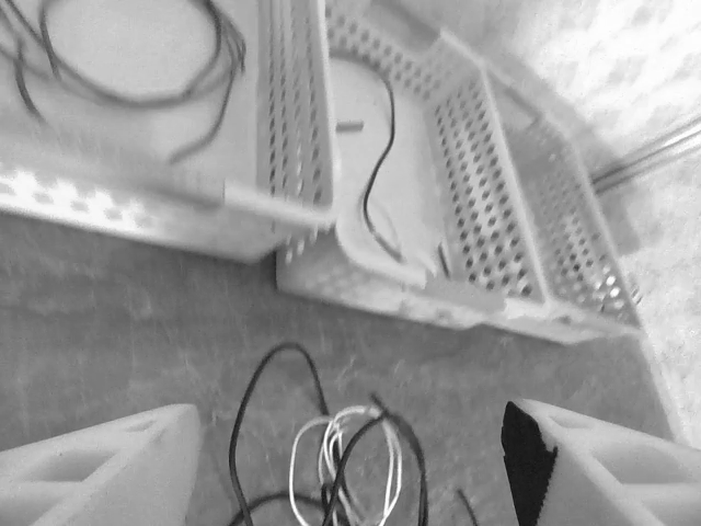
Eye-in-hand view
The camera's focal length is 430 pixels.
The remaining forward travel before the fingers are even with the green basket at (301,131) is 211 mm.
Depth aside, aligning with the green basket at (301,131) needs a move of 32 mm to the left and 29 mm up.
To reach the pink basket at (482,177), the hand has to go right.
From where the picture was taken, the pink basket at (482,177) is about 416 mm away.
